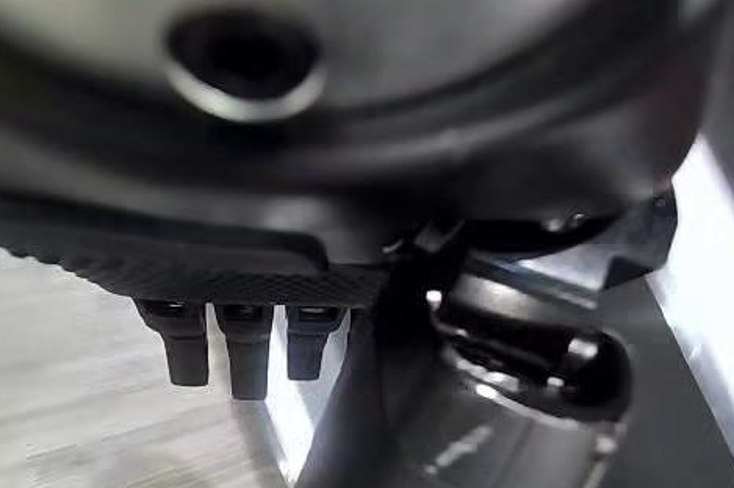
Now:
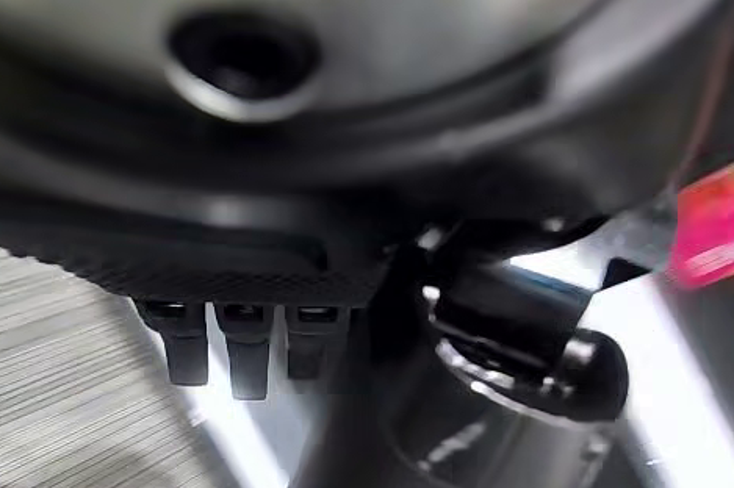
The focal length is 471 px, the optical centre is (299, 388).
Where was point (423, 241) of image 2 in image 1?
on the gripper
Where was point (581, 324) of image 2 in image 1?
on the gripper
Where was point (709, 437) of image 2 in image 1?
out of view
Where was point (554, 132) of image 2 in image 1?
on the gripper
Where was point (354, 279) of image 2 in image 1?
on the gripper
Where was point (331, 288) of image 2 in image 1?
on the gripper
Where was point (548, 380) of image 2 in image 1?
on the gripper
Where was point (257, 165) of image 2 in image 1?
on the gripper
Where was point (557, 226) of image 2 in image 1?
on the gripper
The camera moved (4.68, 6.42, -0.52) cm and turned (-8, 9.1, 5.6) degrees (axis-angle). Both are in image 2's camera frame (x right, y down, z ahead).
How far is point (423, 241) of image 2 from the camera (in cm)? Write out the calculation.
In image 1: it moves with the camera, so can't triangulate
Depth by eye: about 6.5 cm
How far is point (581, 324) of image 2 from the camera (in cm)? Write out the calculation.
In image 1: it moves with the camera, so can't triangulate
Depth by eye: about 6.5 cm
